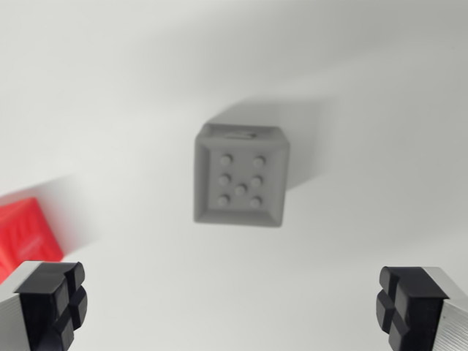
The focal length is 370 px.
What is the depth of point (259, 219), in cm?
22.7
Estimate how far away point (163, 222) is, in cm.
28.4
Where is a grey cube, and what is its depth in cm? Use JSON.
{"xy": [241, 160], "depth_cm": 21.8}
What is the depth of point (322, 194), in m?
0.28
